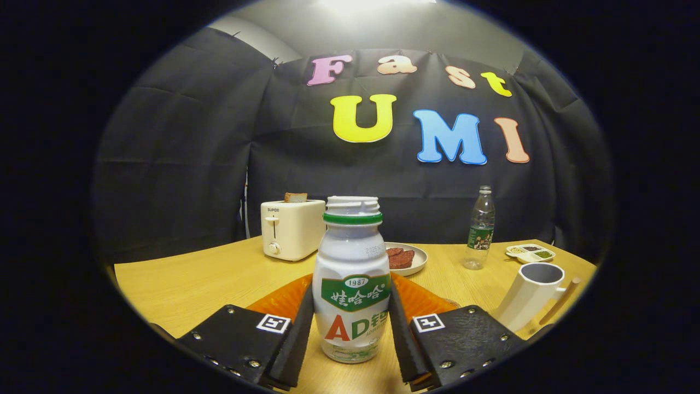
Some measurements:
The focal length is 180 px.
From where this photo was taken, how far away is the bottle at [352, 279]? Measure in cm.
9.5 cm
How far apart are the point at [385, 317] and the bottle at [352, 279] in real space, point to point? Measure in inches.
2.1 in
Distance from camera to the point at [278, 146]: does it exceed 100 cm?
no
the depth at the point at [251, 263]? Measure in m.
0.349 m
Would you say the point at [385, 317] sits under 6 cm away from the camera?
no
